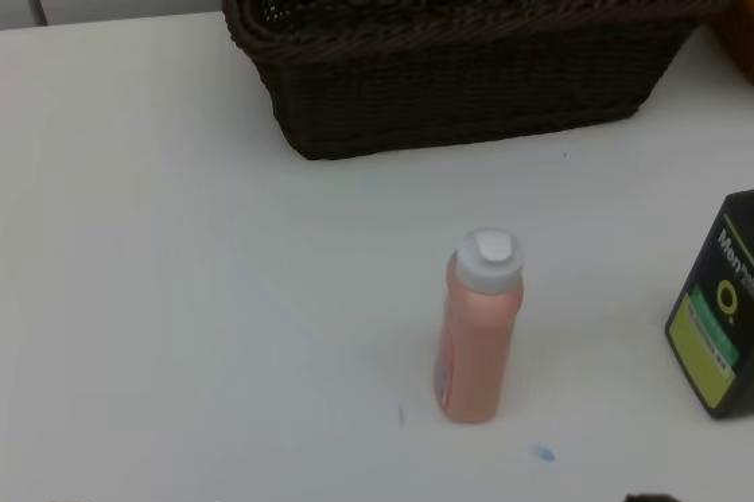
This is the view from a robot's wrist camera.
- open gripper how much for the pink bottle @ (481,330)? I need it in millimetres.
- ~32 millimetres.
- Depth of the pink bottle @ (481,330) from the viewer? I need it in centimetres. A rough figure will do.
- ~36 centimetres.
